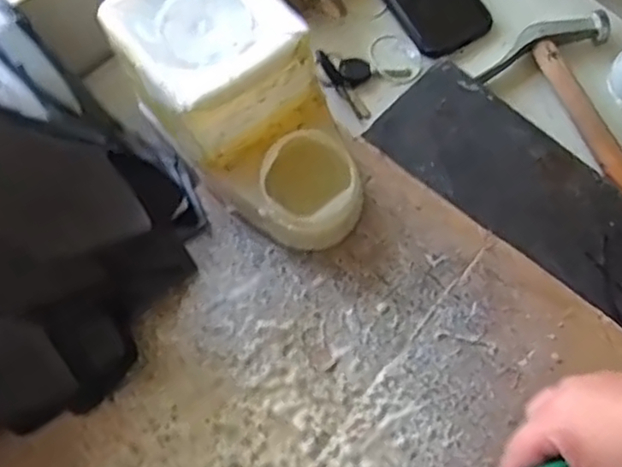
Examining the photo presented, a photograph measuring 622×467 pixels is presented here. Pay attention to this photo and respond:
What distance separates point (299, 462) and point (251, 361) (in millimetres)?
75

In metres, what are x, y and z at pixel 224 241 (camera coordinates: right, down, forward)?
(-0.065, 0.005, 0.520)

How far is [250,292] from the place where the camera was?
1.663 feet

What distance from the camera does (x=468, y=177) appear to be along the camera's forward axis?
0.54 meters

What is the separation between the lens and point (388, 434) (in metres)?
0.47

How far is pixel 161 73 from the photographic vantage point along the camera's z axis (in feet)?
1.45

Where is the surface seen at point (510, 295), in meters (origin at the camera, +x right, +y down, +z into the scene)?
(0.150, 0.047, 0.493)

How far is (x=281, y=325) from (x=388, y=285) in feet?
0.28

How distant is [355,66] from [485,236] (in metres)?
0.20

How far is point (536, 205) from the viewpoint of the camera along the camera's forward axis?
0.52m

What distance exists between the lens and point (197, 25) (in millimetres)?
457

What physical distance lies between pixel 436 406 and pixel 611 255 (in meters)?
0.18

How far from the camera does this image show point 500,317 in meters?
0.49

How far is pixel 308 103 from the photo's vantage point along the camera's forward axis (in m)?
0.51

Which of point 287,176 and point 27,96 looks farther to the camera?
point 287,176

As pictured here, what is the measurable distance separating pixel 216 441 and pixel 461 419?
6.61 inches

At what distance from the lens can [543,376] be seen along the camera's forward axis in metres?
0.47

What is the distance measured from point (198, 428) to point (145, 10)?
28.8 cm

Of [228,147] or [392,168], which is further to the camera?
[392,168]

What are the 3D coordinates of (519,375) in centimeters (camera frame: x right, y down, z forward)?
(15.0, 10.2, 47.5)
